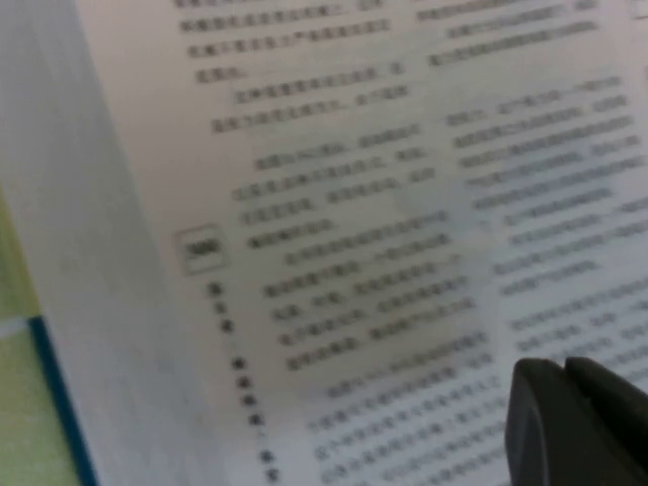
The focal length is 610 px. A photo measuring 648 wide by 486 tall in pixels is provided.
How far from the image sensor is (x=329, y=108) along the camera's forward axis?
167mm

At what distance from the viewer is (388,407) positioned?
0.533ft

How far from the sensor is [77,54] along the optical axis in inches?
5.87

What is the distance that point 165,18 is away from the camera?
0.16 meters

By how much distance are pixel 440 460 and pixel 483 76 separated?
0.11 m

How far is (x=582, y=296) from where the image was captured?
0.19m

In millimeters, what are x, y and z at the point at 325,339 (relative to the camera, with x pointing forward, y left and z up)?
(159, -1, -23)

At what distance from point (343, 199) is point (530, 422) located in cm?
8.3

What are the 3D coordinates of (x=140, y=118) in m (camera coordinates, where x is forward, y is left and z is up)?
(0.151, 0.044, 0.032)

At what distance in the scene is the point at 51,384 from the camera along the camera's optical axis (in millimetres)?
149

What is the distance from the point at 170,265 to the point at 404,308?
6.3 cm

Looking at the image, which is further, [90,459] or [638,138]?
[638,138]

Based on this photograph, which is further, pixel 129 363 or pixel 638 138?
pixel 638 138

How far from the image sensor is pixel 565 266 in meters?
0.19

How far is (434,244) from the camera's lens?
6.80 inches

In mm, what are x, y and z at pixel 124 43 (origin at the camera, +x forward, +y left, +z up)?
(152, 48, 51)

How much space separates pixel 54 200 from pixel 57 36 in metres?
0.04

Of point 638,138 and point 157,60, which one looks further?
point 638,138

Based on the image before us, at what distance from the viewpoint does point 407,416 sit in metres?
0.16

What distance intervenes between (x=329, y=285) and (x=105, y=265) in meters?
0.06

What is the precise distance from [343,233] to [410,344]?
3.6cm
